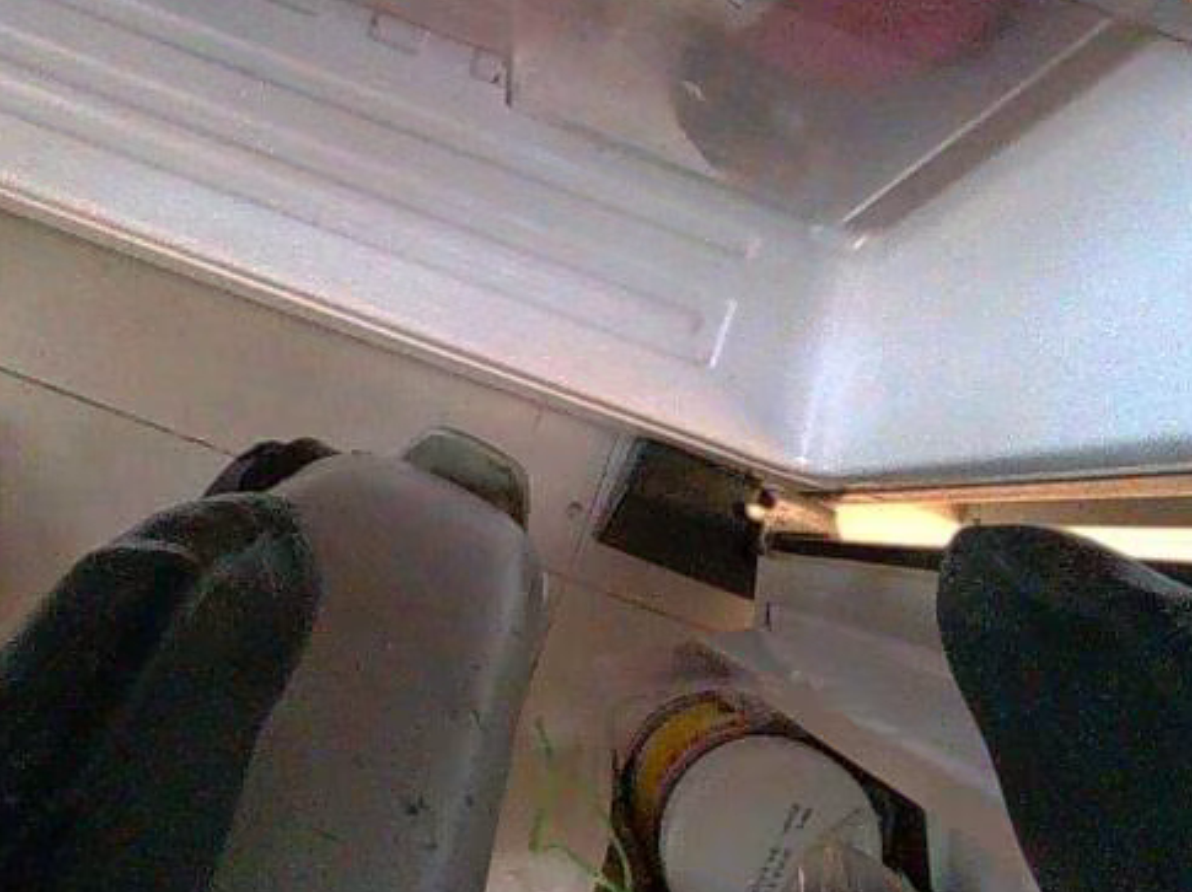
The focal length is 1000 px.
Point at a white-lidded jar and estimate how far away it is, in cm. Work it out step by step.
Pixel: (748, 819)
Edges: (703, 754), (790, 877)
Size in the image = sqrt((790 - 703)**2 + (877 - 754)**2) = 151 px
True size ~ 7.3 cm
Depth = focal length * true size / size in the image = 1000 * 7.3 / 151 = 48.3 cm
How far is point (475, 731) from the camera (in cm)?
13.1
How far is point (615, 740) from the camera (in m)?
0.60
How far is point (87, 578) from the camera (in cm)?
7.4
